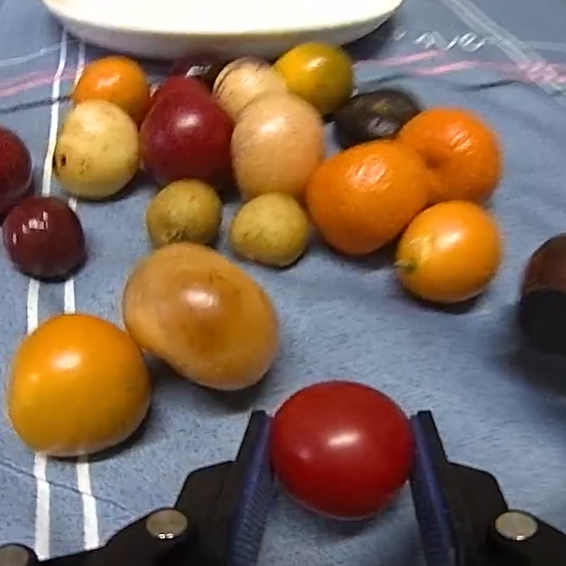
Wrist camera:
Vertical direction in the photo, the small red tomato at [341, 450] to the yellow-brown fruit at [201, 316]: up.
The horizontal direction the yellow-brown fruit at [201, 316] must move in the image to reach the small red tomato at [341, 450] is right.
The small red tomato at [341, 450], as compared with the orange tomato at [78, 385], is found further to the right in the image.
